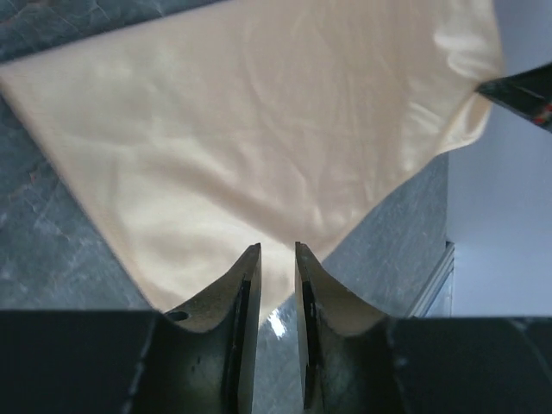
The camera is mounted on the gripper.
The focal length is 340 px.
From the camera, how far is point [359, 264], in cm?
Approx. 42.1 cm.
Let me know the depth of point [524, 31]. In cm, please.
Approx. 47.1 cm.
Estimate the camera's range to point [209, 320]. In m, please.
Approx. 0.069 m.
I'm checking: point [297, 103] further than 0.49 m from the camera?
No.
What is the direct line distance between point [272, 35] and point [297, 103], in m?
Approx. 0.055 m.
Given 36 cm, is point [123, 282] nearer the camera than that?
Yes.
